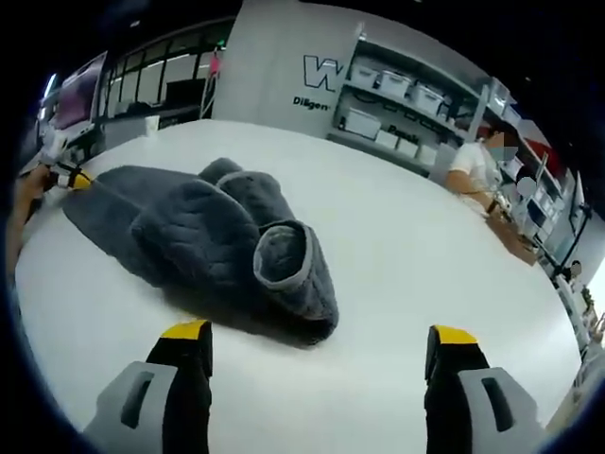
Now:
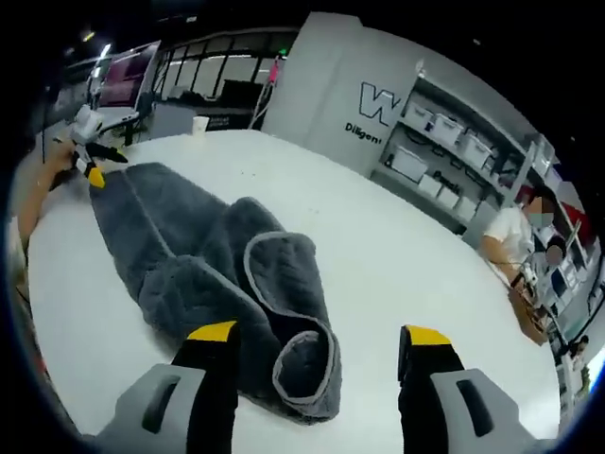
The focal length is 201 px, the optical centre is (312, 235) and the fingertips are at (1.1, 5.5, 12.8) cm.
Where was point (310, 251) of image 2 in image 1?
[274, 186]
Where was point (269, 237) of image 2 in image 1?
[235, 177]
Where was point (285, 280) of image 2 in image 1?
[257, 206]
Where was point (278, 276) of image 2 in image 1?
[249, 205]
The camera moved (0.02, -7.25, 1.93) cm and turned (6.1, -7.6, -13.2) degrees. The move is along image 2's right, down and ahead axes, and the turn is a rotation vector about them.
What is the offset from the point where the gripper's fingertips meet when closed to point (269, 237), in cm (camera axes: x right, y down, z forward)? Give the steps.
Match in image 1: (235, 177)
Lens distortion: too large to triangulate
Depth by eye: about 23.8 cm
Right of the camera = (x - centre x) * depth / focal length = (269 - 312) * 23.8 / 201 = -5.1 cm
Down from the camera = (y - centre y) * depth / focal length = (237 - 235) * 23.8 / 201 = 0.2 cm
From the fingertips = (right, down, depth) - fingertips = (-5.1, 0.2, 23.8) - (1.1, 5.5, 12.8) = (-6.2, -5.3, 11.0) cm
Is that point where the fingertips would close? no
